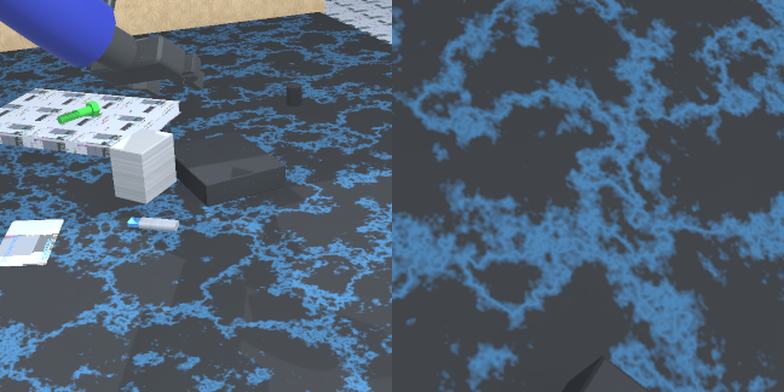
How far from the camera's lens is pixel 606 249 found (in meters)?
0.253

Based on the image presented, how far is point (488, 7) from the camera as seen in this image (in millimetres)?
276

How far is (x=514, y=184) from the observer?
9.91 inches

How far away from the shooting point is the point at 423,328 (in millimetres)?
224
